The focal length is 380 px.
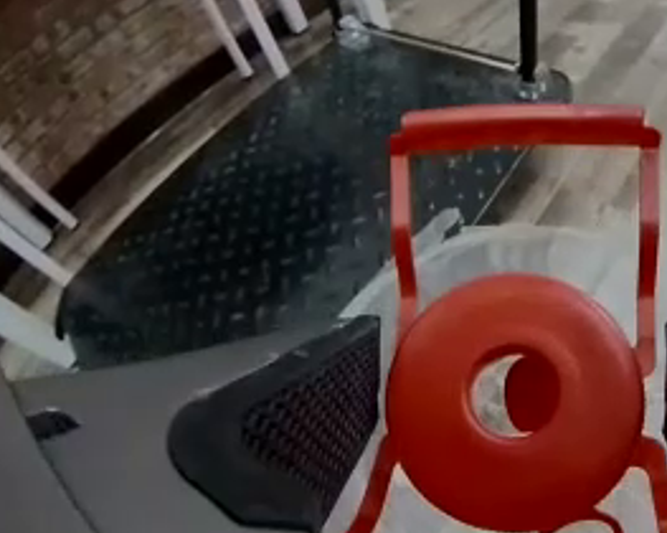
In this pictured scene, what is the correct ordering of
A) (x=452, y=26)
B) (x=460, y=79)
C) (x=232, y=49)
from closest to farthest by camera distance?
(x=460, y=79) < (x=452, y=26) < (x=232, y=49)

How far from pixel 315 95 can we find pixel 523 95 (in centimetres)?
41.7

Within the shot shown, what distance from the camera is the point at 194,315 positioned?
606 millimetres

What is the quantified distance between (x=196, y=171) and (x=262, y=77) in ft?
2.026

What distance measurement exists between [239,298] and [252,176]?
0.731 feet

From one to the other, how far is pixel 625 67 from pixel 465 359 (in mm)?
985

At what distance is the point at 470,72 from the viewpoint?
1.977 feet

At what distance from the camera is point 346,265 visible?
530 mm

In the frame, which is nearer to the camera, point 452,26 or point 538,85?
point 538,85

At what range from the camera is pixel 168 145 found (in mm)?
1229

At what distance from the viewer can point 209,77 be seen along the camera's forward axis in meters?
1.291

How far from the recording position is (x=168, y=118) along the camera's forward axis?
1308mm

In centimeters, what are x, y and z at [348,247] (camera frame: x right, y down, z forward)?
(2.0, -2.5, 54.2)

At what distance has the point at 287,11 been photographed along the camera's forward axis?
1215mm

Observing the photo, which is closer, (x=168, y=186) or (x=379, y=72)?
(x=379, y=72)

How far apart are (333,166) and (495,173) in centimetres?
26.3

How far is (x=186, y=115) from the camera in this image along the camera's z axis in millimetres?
1290

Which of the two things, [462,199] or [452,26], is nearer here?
[462,199]

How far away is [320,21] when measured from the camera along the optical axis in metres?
1.295

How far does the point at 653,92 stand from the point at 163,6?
4.668ft

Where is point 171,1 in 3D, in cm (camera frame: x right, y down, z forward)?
(-57.3, -74.7, 107.1)

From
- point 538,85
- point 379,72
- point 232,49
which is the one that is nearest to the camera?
point 538,85

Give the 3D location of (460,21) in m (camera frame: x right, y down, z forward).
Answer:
(0.343, -0.750, 0.982)
